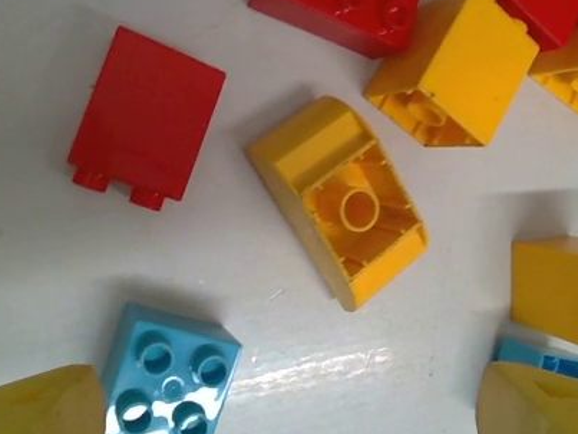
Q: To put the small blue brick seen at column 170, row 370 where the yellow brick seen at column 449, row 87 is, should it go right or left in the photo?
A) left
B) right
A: B
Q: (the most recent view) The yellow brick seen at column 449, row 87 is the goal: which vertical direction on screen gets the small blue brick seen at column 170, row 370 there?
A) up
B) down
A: A
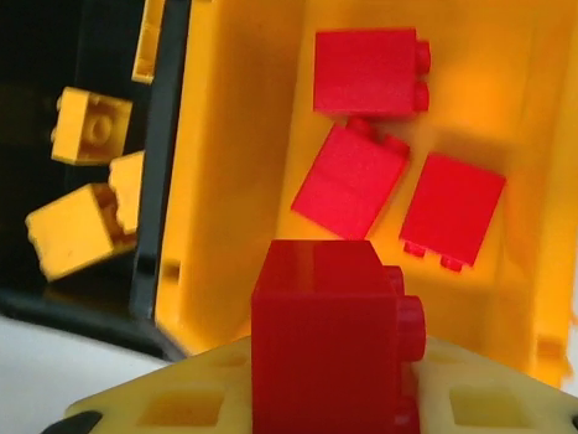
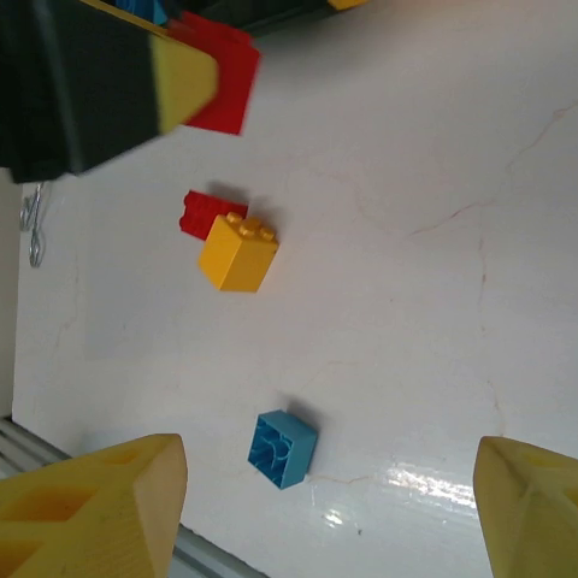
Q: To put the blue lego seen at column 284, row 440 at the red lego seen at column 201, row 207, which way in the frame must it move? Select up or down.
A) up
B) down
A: A
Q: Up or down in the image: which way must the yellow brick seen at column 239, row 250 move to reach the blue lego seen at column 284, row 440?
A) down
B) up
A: A
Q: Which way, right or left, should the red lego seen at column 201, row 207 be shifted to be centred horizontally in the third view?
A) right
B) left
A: A
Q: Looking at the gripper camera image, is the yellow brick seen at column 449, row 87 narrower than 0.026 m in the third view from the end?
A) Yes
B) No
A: B
